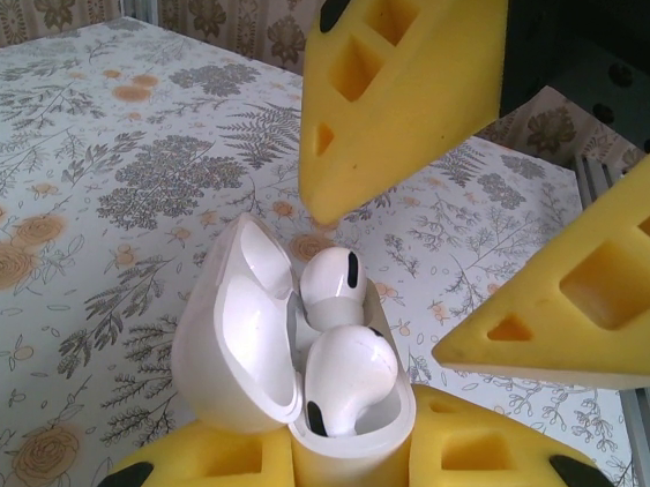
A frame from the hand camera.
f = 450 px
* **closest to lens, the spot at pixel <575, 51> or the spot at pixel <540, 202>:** The spot at pixel <575, 51>
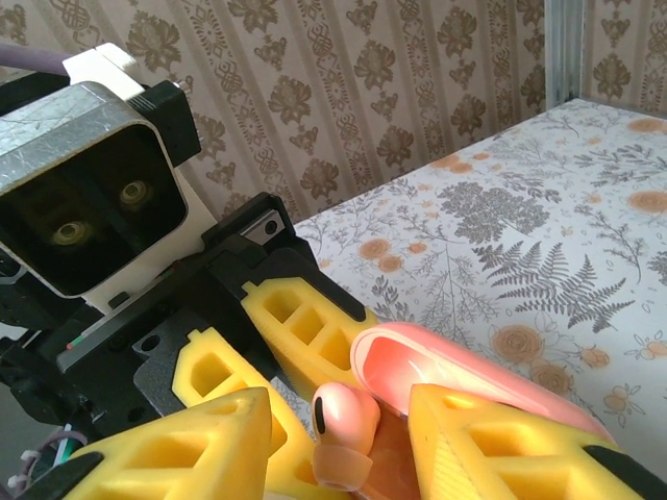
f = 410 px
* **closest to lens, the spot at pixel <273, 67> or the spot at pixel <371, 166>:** The spot at pixel <273, 67>
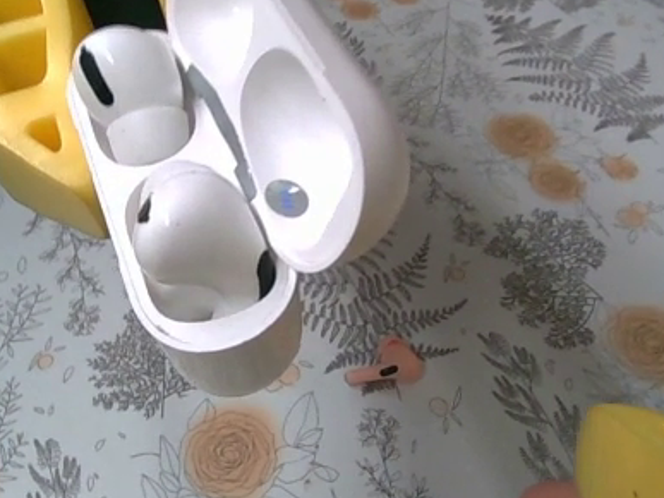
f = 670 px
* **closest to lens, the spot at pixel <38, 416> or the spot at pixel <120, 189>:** The spot at pixel <120, 189>
